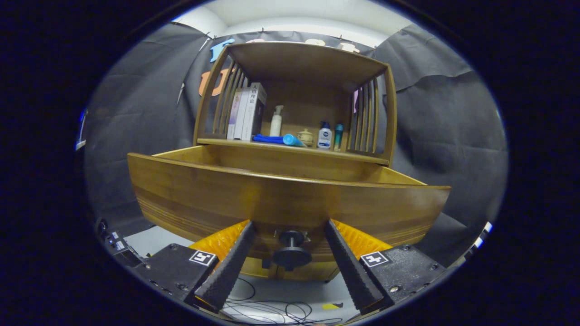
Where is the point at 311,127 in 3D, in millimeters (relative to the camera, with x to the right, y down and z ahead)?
(76, -200, 641)

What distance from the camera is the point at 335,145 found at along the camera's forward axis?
2.112 feet

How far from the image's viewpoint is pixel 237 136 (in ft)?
1.60

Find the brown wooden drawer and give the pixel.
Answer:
(253,199)

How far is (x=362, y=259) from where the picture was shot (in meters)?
0.06

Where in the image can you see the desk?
(362, 157)

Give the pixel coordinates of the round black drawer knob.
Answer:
(291,253)

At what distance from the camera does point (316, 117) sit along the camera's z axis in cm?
63.3

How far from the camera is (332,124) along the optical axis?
0.64m

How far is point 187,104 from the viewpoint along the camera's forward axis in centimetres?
69.0

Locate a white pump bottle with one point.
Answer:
(276, 121)

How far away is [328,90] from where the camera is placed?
59.7 centimetres

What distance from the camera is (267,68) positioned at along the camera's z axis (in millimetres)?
434

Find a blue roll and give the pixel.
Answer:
(278, 140)
